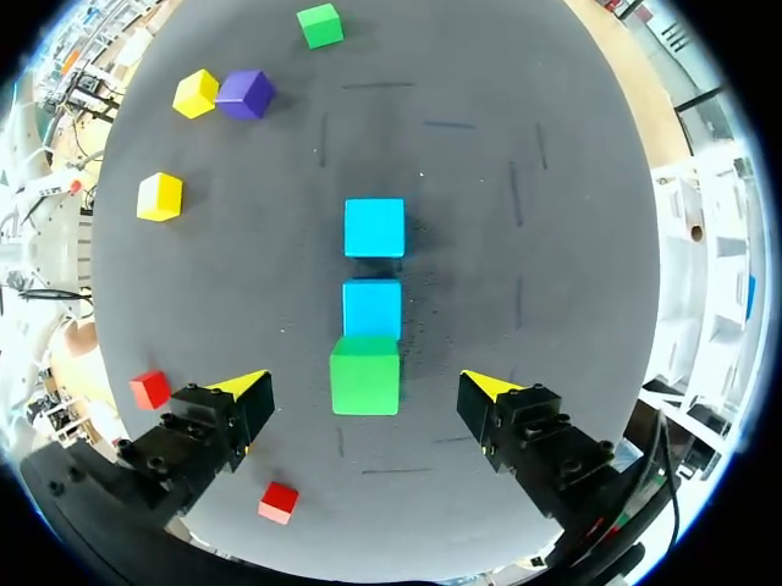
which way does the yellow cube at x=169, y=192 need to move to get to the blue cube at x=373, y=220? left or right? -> right
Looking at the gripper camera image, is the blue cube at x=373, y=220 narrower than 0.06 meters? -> yes
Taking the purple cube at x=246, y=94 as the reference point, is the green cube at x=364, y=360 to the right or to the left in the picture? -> right
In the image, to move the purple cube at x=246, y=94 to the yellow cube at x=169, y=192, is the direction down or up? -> down
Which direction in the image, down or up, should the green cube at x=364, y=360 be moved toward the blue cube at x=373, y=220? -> up
